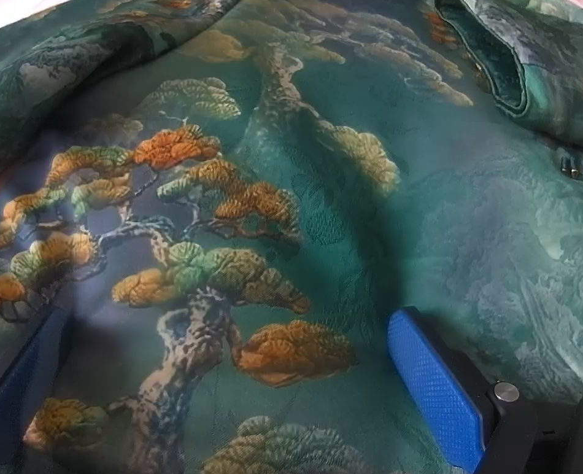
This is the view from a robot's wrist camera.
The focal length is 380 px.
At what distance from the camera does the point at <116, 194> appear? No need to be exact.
~11 cm.

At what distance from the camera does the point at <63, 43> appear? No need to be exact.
~13 cm.

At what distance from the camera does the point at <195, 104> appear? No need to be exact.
~13 cm.

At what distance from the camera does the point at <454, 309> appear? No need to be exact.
~9 cm.

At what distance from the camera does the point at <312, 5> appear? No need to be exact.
~19 cm.

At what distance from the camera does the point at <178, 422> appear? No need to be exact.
~7 cm.

